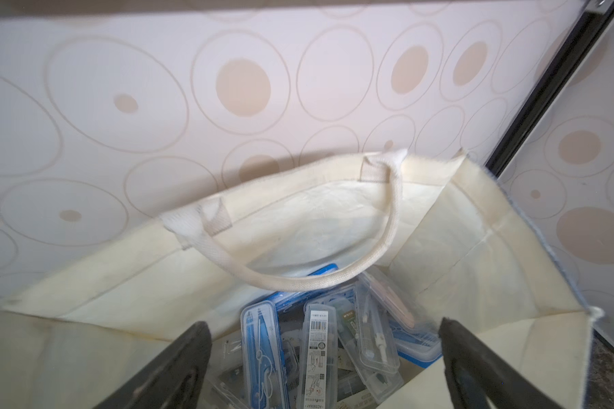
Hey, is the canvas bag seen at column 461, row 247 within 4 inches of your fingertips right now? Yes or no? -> No
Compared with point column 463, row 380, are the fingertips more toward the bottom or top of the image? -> Top
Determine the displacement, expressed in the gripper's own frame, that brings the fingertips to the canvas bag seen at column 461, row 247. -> Right: 6.0 inches, down: 2.7 inches, forward: 5.7 inches
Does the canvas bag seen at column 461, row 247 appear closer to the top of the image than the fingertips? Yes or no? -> Yes
